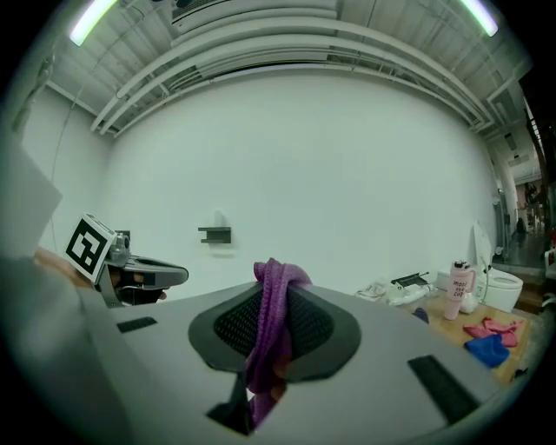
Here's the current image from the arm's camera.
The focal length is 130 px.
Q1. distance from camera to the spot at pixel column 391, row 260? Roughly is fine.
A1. 0.66 m

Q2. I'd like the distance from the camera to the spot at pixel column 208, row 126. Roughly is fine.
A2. 0.80 m

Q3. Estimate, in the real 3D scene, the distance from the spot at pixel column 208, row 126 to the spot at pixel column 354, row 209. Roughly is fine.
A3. 1.17 m

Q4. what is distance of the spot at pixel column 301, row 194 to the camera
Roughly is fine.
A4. 0.72 m

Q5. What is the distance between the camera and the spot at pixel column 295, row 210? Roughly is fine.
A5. 0.72 m

